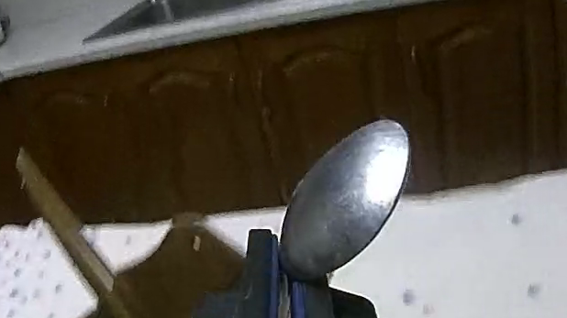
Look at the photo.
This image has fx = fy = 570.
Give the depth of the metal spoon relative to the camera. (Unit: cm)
Approx. 10.6 cm

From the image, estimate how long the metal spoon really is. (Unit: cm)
Approx. 3.5 cm

